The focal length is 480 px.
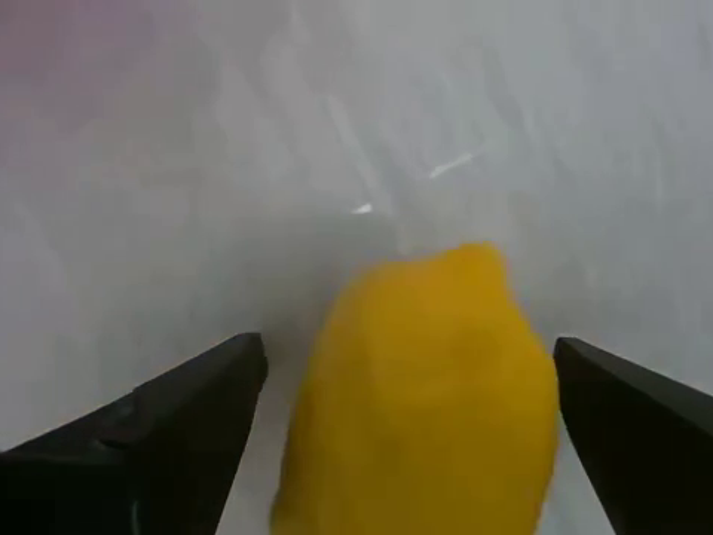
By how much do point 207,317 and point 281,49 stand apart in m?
0.062

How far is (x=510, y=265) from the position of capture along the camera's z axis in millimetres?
112

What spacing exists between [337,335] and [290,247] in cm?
2.9

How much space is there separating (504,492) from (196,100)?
9.8 centimetres

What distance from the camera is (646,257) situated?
0.114 m

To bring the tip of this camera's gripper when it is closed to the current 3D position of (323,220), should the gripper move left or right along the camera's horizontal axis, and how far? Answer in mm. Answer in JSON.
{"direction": "left", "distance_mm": 20}

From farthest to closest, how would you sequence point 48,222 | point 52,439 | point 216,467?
point 48,222, point 216,467, point 52,439

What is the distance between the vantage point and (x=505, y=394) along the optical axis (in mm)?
74

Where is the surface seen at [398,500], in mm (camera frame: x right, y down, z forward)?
(6, 35, 72)

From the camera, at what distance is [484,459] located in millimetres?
72

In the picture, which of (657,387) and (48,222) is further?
(48,222)

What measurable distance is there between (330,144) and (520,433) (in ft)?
0.234

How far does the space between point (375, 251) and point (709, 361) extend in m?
0.087

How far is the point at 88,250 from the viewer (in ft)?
0.345

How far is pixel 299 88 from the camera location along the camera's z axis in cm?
10.8

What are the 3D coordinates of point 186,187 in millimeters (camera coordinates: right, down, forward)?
(-37, -18, 107)

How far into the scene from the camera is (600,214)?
11.4 centimetres

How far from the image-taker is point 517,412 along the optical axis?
0.074 meters

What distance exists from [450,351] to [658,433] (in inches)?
1.35

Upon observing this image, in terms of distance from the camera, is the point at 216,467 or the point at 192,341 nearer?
the point at 216,467

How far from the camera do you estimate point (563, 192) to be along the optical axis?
0.370ft

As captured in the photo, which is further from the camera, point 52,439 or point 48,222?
point 48,222

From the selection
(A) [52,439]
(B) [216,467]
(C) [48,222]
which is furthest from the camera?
(C) [48,222]

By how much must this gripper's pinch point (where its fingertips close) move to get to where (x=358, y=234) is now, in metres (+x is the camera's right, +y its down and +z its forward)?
(-0.012, -0.027, 0.001)

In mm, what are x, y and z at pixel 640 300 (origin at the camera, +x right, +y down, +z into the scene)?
(69, 8, 114)

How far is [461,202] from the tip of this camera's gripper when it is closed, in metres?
0.036

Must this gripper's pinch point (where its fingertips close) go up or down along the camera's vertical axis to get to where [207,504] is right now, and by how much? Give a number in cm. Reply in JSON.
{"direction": "down", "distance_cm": 2.0}
